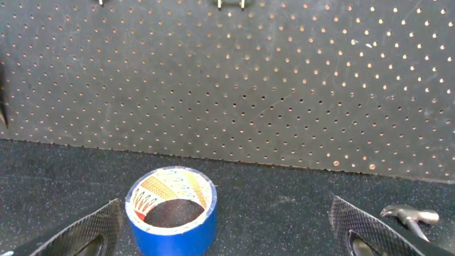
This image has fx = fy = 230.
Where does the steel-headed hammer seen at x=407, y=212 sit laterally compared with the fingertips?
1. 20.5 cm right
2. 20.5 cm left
1. 20.5 cm right
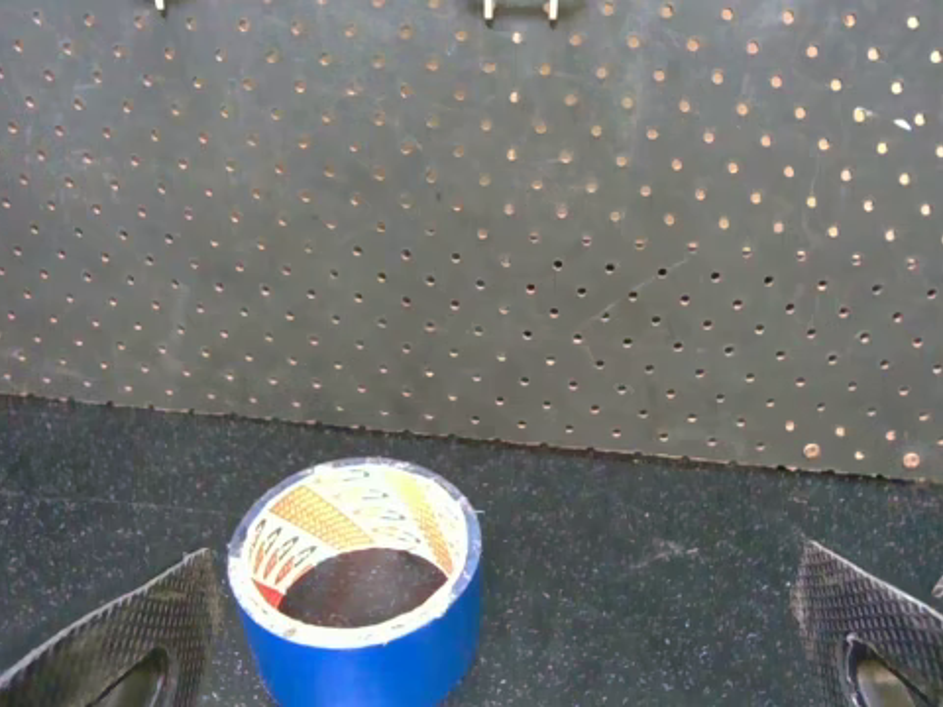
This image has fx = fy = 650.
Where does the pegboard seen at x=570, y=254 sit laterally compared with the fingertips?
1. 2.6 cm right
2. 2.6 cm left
1. 2.6 cm right
